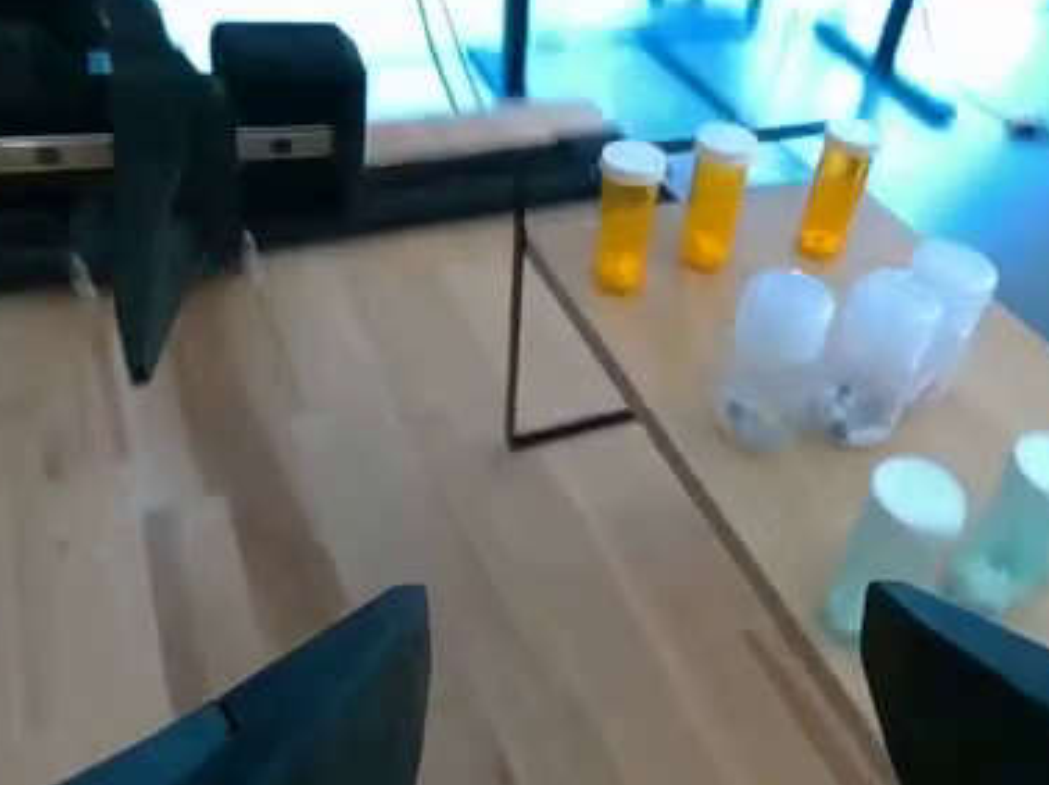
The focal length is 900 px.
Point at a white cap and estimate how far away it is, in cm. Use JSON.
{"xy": [789, 300], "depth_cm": 30.5}
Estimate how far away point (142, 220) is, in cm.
21.9
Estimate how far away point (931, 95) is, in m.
3.073
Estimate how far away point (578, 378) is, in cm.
58.4
